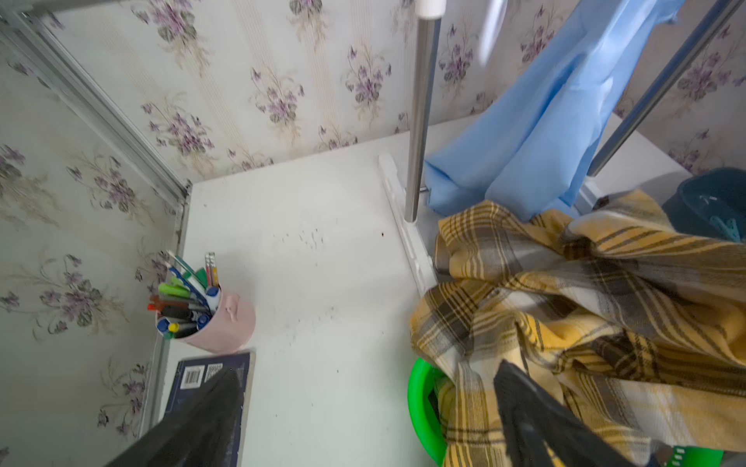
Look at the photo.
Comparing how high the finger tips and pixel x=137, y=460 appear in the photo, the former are higher.
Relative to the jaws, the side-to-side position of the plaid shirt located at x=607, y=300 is 24.4 cm right.
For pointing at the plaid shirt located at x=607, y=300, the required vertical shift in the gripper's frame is down.
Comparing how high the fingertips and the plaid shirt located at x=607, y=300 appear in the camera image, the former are lower.
